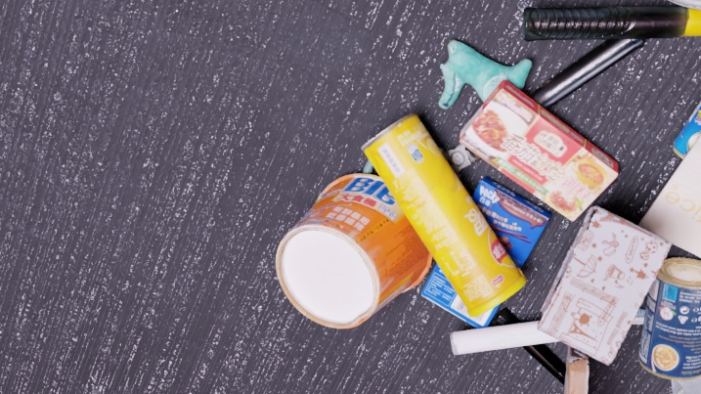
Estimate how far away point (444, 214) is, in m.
0.90
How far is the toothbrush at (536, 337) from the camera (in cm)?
99.1
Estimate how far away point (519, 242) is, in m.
0.98
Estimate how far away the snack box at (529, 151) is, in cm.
91.8
